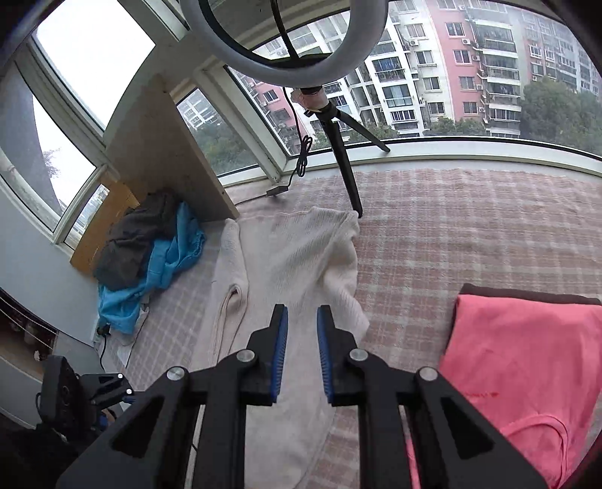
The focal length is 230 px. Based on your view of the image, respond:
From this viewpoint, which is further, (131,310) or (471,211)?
(131,310)

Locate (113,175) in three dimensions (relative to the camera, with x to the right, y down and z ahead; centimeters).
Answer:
(-78.6, -31.3, 69.0)

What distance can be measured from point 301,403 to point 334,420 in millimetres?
53

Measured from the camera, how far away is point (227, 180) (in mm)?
677

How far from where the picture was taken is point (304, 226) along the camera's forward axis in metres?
0.42

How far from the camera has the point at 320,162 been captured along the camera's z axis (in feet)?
1.65

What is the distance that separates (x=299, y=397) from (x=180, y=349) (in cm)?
28.7

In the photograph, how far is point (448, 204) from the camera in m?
0.32

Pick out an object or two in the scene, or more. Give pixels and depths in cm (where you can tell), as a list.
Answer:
- ring light [282,41]
- tripod [344,162]: 33.4 cm
- wooden board [162,158]: 49.7 cm
- window [470,83]

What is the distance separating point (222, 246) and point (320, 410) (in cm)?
36.0

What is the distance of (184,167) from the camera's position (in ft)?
1.62

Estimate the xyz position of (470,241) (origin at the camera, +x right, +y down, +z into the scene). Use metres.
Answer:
(0.247, -0.014, 0.276)

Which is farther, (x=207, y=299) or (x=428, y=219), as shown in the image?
(x=207, y=299)

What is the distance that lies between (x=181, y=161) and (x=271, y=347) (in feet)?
1.80

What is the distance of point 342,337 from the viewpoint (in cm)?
9.1

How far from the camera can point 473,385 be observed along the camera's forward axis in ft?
0.45

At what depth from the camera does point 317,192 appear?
0.47 meters

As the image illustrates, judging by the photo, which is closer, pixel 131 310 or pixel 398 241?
pixel 398 241
